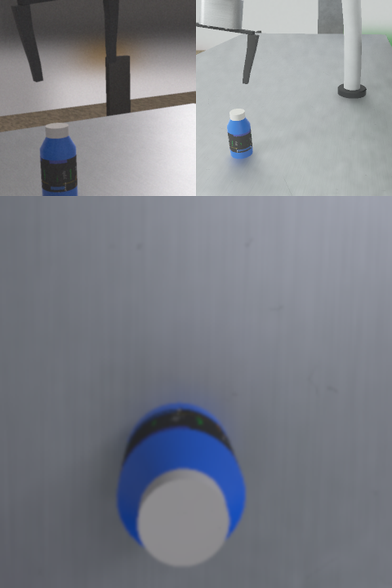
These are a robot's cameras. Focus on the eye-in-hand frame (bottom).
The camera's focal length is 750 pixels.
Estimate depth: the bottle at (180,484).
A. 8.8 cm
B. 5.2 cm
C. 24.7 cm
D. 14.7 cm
C
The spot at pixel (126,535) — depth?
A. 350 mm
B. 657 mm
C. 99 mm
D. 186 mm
A
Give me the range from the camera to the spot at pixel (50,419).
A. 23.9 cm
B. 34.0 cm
B
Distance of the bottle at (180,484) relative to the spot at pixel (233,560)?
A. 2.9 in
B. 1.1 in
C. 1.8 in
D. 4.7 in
D
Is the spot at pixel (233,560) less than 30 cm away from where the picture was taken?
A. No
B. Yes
A
